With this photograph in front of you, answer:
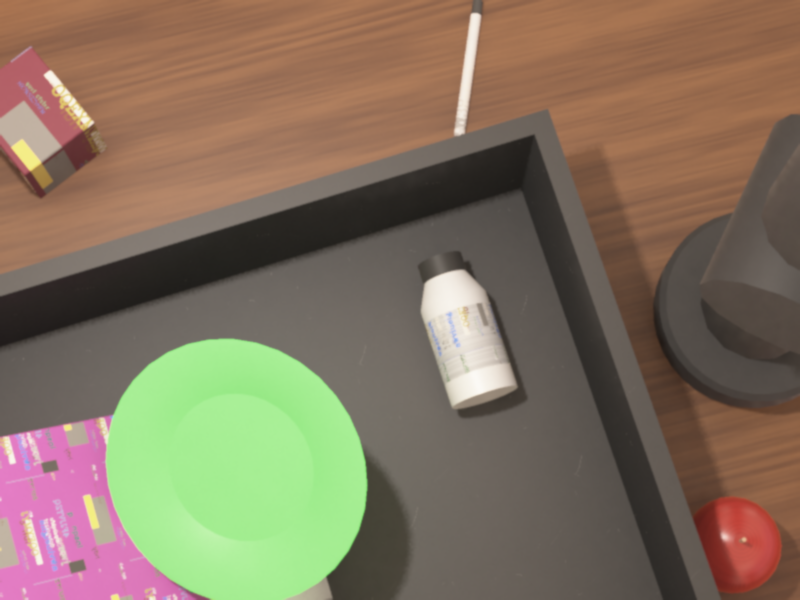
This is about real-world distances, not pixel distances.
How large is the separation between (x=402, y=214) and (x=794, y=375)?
27.3 centimetres

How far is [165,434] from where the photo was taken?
1.052 m

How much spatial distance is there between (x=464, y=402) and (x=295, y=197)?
0.177 metres

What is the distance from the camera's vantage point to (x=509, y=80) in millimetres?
1205

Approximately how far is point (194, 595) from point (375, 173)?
27.9cm

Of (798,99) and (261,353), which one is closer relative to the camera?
(261,353)

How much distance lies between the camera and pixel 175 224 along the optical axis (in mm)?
1058

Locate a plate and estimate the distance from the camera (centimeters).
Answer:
(236, 471), 104.7 centimeters

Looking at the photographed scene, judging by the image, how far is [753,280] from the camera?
0.931 m

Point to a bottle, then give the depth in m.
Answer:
(463, 333), 1.118 m

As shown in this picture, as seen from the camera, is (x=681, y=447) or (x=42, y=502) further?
(x=681, y=447)

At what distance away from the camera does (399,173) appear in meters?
1.065

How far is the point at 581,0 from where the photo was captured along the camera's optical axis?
1.218 metres

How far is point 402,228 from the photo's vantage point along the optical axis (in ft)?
3.867

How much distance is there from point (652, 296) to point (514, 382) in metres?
0.120

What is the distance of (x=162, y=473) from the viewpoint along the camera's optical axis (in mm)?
1058

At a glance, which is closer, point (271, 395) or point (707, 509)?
point (271, 395)

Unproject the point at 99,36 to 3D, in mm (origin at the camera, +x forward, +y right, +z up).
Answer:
(1211, -207, 181)

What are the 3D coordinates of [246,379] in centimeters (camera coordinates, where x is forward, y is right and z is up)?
(102.8, -9.0, -4.6)
